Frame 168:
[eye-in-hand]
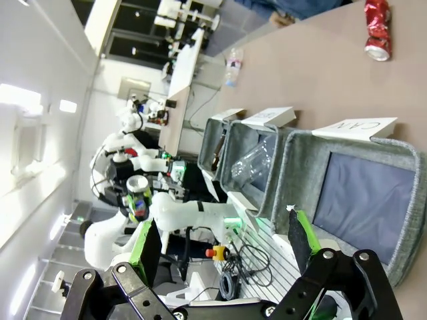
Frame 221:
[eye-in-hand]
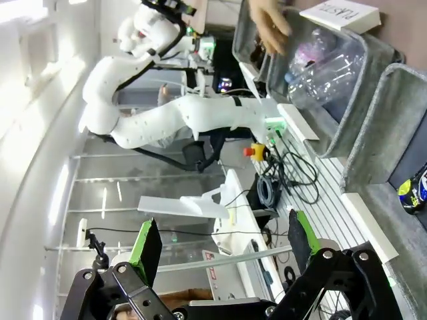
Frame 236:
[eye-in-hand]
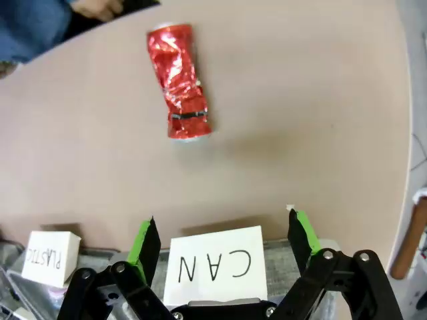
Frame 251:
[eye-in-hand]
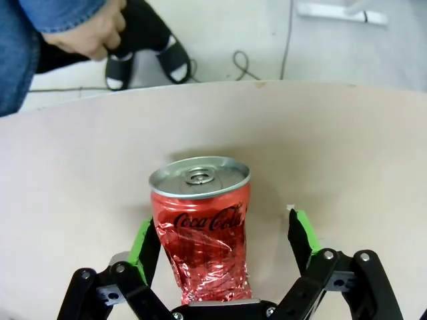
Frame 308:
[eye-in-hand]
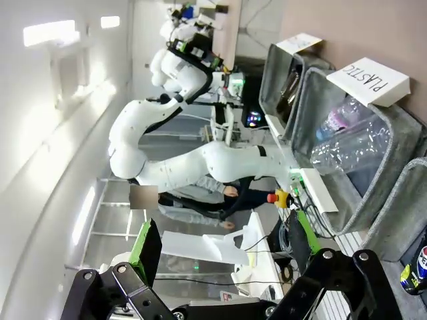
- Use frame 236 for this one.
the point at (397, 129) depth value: 0.25 meters.
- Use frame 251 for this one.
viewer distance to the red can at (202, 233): 0.11 meters.
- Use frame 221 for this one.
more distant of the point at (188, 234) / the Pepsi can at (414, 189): The point at (188, 234).
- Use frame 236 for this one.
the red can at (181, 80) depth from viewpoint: 0.23 meters.
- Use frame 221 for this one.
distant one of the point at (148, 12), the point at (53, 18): The point at (53, 18).
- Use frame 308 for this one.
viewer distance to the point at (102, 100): 3.44 meters.
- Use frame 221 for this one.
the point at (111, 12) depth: 4.00 meters.
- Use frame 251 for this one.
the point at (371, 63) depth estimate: 0.80 meters.
